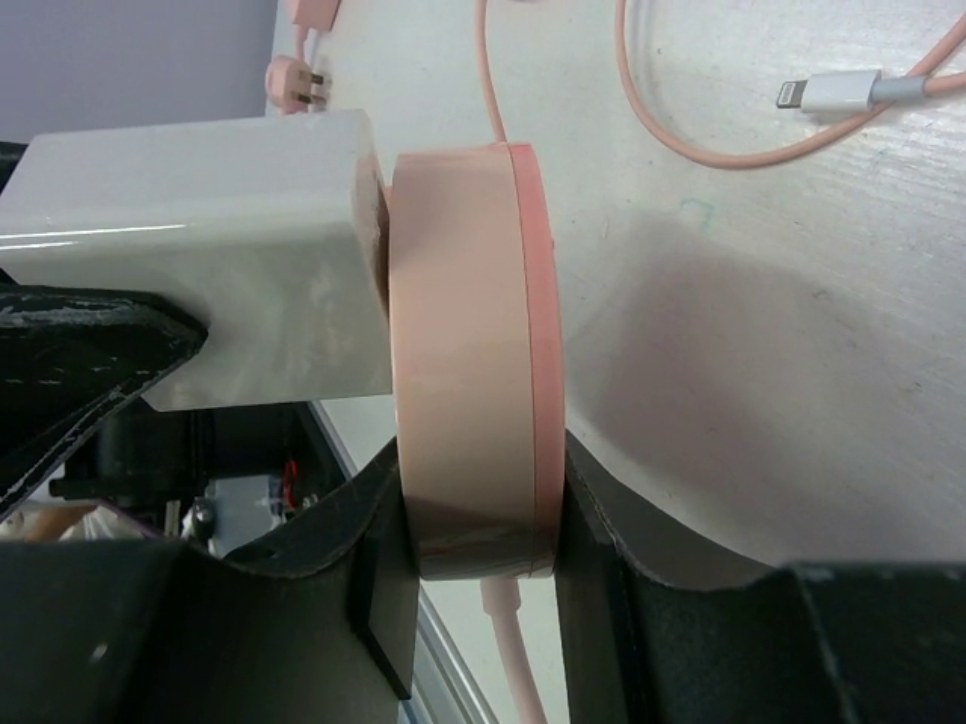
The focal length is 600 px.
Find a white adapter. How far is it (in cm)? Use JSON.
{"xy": [249, 222], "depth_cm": 8.8}
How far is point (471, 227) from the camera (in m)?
0.100
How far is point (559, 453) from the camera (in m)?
0.099
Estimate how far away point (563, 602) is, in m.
0.123
